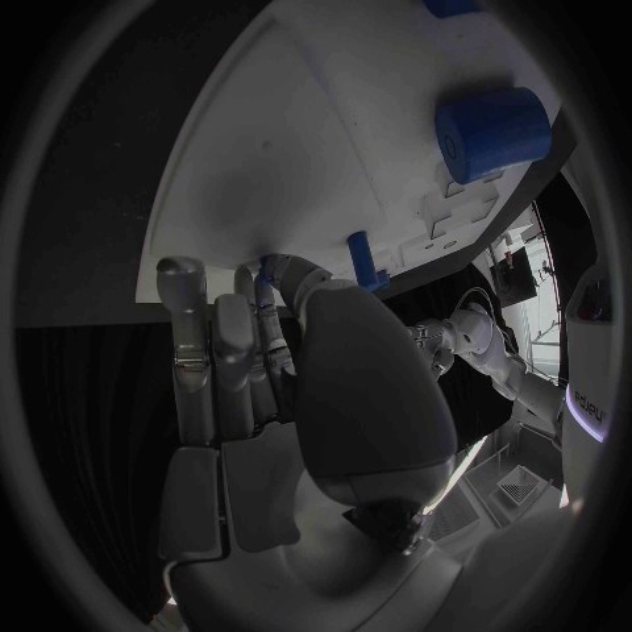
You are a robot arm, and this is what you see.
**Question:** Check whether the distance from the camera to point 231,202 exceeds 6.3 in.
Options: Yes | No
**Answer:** No

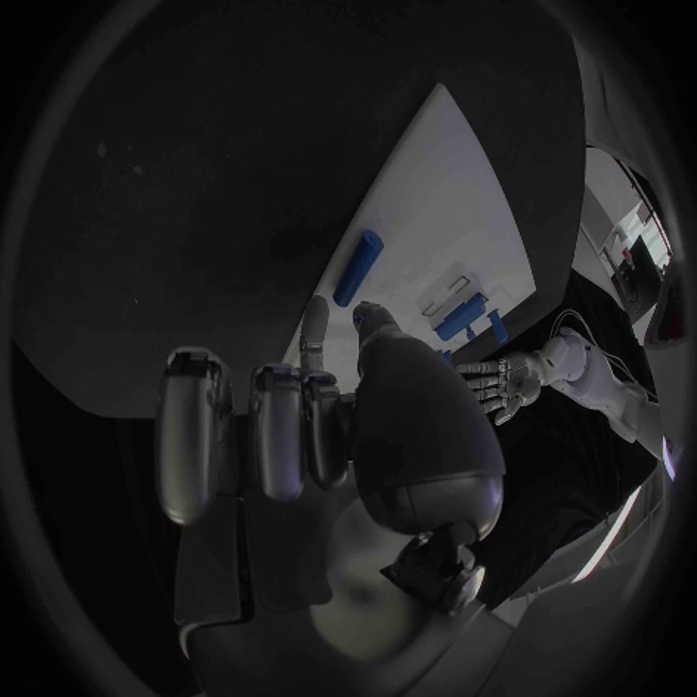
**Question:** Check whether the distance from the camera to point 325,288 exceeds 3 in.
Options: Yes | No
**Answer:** Yes

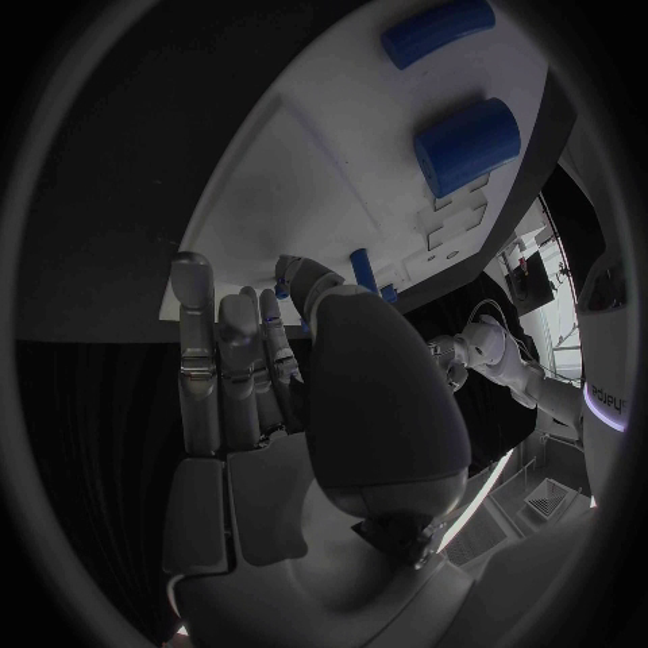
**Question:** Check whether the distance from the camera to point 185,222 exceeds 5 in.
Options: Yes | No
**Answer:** No

